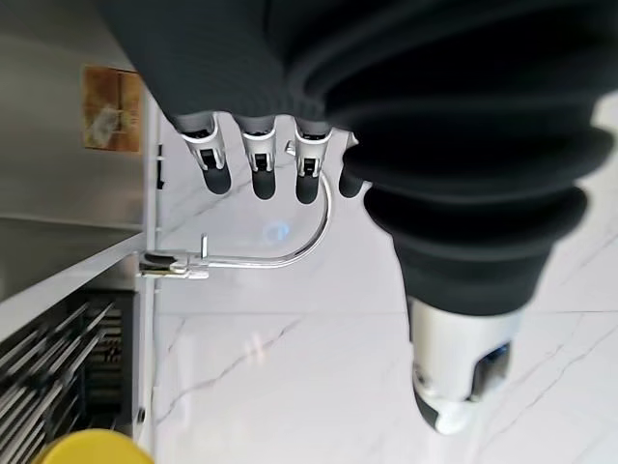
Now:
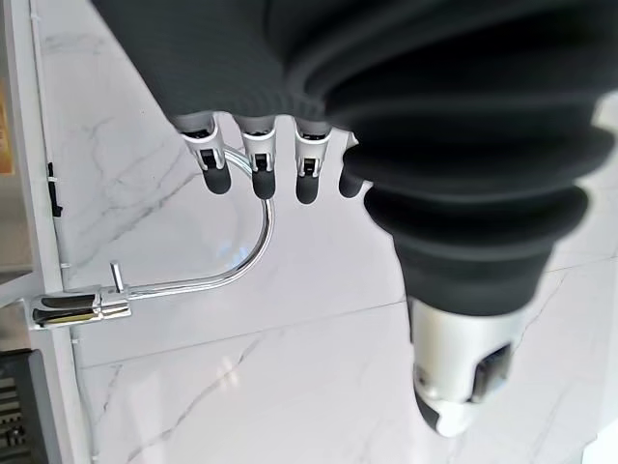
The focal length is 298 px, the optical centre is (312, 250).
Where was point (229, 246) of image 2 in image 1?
[287, 234]
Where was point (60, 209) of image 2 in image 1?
[162, 183]
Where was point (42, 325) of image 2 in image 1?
[143, 274]
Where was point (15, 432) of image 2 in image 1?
[112, 352]
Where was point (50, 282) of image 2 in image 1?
[149, 241]
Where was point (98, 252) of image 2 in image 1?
[185, 223]
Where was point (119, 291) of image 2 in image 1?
[202, 258]
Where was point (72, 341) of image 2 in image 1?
[155, 291]
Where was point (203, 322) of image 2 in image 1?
[256, 295]
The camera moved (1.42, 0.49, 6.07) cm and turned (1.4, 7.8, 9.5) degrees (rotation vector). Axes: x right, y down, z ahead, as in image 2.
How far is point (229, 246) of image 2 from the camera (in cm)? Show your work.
Match in image 1: (287, 234)
Lens distortion: small
With the camera's turn undone = (287, 234) rotated by (-1.4, -7.8, -9.5) degrees = (244, 249)
Disparity in x = 244 - 229 = 15 px
Pixels from centre = 244 - 312 = -68 px
Depth = (focal length × move right - pixels from centre × move ahead) / disparity = (298 × 1.42 - (-68) × 6.07) / 15 = (423.16 - (-412.76)) / 15 = 835.92 / 15 = 55.7 cm
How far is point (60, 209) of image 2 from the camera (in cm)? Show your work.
Match in image 1: (162, 183)
Lens distortion: small
With the camera's turn undone = (162, 183) rotated by (-1.4, -7.8, -9.5) degrees = (99, 216)
Disparity in x = 99 - 60 = 39 px
Pixels from centre = 99 - 312 = -213 px
Depth = (focal length × move right - pixels from centre × move ahead) / disparity = (298 × 1.42 - (-213) × 6.07) / 39 = (423.16 - (-1292.91)) / 39 = 1716.07 / 39 = 44.0 cm
